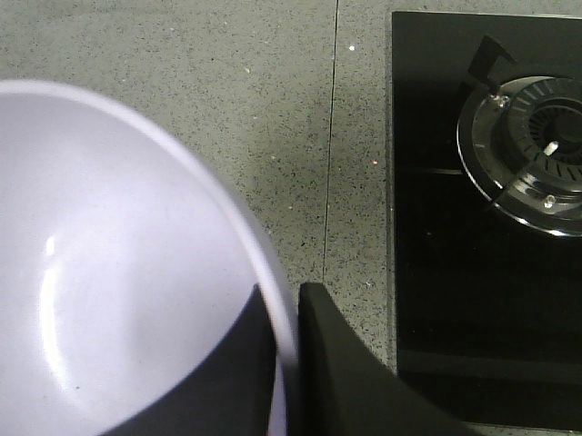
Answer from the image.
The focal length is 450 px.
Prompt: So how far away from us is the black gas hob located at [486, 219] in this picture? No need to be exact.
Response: 0.40 metres

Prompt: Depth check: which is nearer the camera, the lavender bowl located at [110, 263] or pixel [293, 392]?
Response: pixel [293, 392]

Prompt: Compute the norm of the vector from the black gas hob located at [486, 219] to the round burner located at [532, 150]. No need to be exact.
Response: 0.07 metres

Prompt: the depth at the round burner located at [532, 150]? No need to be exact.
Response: 0.39 metres

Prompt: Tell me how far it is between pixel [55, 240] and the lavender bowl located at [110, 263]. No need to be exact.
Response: 0.02 metres

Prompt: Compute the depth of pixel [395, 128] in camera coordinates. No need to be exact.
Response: 0.45 metres

